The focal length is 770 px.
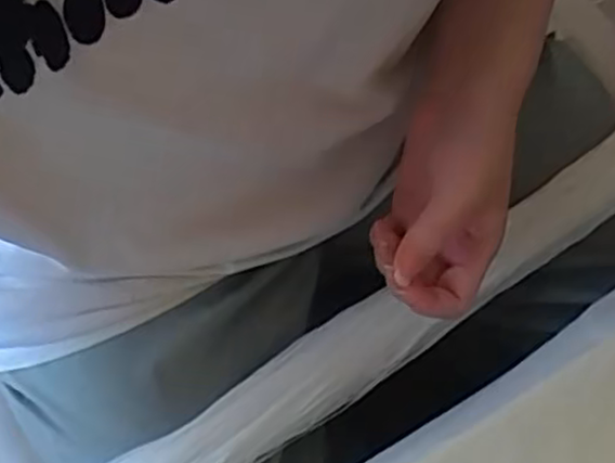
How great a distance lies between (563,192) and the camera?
55.8 cm

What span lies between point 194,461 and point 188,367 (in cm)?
6.0

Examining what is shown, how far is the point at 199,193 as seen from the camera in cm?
44.3

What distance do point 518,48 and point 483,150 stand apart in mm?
69

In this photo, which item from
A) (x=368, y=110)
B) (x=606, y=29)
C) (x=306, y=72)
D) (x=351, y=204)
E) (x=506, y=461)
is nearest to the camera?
(x=506, y=461)

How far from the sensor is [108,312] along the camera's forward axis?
49.0 cm

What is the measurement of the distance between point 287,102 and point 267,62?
0.121 ft

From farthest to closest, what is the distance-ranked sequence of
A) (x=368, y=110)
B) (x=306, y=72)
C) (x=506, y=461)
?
(x=368, y=110) → (x=306, y=72) → (x=506, y=461)

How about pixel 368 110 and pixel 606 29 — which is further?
pixel 606 29

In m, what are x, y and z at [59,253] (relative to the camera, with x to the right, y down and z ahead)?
(-0.138, 0.012, 0.422)

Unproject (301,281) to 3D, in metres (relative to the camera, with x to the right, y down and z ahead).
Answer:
(-0.005, 0.036, 0.558)

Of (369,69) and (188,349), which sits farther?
(188,349)

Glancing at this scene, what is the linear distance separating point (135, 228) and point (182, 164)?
0.051 metres

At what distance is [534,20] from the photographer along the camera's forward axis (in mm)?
453

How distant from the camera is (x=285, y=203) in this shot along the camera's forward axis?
0.485 m

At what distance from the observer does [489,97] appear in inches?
16.62

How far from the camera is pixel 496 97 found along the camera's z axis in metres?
0.424

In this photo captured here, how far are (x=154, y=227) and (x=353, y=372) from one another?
0.537ft

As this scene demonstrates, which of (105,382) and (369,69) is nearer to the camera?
(369,69)

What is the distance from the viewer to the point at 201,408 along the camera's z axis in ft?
1.628

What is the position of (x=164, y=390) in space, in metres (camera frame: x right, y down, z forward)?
(-0.092, 0.102, 0.485)

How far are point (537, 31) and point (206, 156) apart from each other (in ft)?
0.652

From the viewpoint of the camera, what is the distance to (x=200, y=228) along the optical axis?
0.466 m
